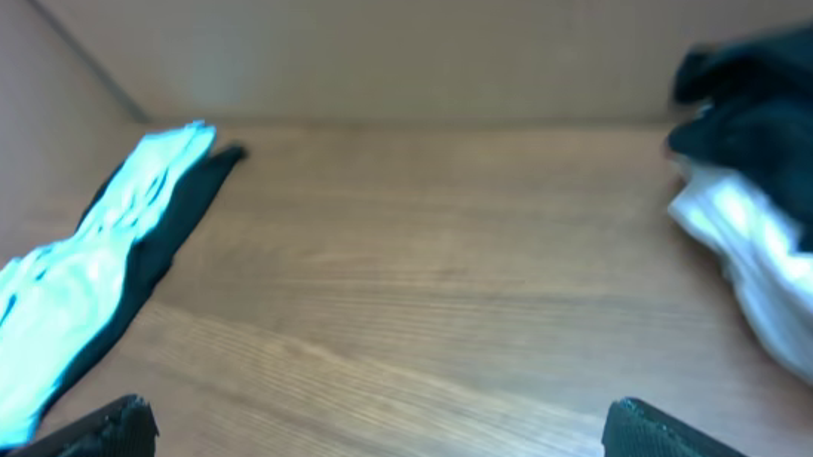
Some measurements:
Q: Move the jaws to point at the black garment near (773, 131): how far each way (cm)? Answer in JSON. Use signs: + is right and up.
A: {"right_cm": 26.9, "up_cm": 0.7}
